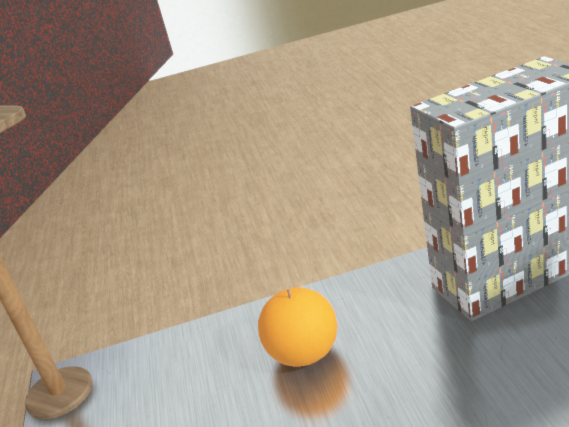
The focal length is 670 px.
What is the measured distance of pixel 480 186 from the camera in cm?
57.6

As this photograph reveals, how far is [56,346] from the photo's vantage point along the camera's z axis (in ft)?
7.498

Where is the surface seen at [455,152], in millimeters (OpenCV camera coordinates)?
(141, -50, 552)

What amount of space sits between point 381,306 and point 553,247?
178mm

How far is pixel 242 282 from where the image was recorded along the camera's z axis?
2.381 metres

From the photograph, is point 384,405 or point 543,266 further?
point 543,266

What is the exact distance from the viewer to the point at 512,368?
580 mm

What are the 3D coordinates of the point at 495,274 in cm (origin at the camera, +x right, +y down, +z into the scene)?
(19.8, 5.7, 62.7)

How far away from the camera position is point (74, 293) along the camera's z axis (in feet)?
8.370

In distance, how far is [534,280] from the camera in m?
0.651

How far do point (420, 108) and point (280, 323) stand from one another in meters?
0.228

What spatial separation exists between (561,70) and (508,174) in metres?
0.107

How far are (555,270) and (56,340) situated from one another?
2000 mm

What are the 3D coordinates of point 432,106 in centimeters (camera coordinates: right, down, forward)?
(13.0, -9.4, 58.5)

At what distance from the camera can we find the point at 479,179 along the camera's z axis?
1.877 feet

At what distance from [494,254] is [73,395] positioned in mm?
426

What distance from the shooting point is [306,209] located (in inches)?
107.56

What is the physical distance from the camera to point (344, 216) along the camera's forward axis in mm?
2623

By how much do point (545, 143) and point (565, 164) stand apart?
0.037m
